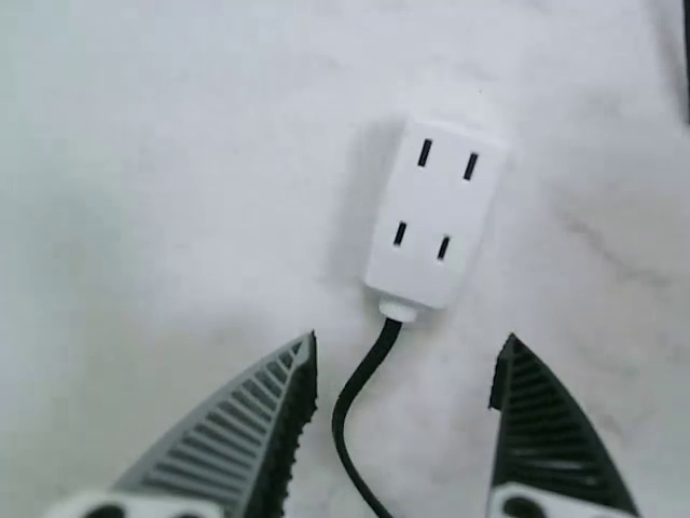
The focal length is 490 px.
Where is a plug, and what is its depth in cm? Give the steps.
Location: (446, 169)
Endpoints: (400, 319), (459, 130)
Span in the image = sqrt((459 - 400)**2 + (319 - 130)**2) = 198 px
Physical span ~ 5.5 cm
Depth = focal length * physical span / span in the image = 490 * 5.5 / 198 = 13.6 cm
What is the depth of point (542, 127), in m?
0.129
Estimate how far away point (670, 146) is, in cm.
12.7
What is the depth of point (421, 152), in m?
0.127
